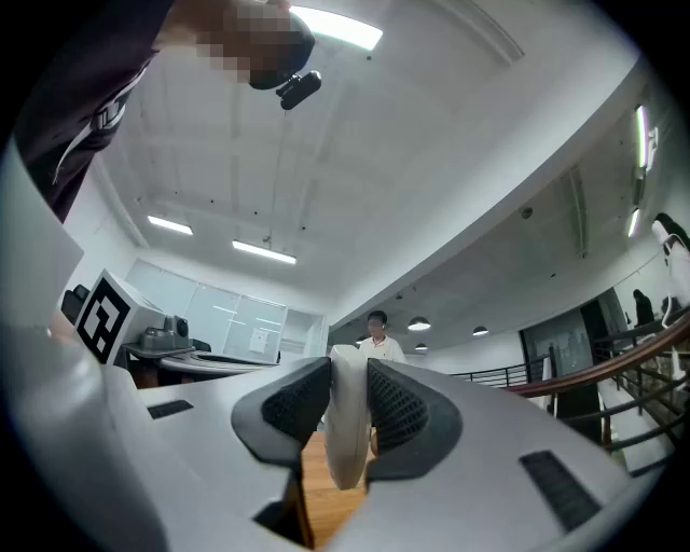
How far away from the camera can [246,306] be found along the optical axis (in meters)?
3.48

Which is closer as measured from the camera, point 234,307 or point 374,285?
point 374,285

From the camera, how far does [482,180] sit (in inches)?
43.42

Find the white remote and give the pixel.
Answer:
[347,431]

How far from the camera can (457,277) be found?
377.5 cm

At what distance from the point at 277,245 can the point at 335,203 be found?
196.5 cm

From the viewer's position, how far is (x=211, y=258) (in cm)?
368.5

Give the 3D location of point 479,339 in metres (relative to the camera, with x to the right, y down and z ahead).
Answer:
(5.054, 2.448, 4.989)

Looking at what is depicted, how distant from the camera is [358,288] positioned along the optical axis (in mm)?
3112

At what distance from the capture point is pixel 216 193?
9.171 feet

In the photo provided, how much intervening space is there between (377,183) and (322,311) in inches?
126.25

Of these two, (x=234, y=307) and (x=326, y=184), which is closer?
(x=326, y=184)

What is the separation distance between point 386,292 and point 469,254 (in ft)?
7.95

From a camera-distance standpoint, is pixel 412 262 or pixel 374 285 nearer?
pixel 412 262

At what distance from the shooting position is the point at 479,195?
1.13 m

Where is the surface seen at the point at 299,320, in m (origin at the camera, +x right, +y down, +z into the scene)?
(-1.309, 1.247, 4.263)

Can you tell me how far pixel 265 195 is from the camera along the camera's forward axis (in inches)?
113.23

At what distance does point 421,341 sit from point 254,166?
892.0 centimetres
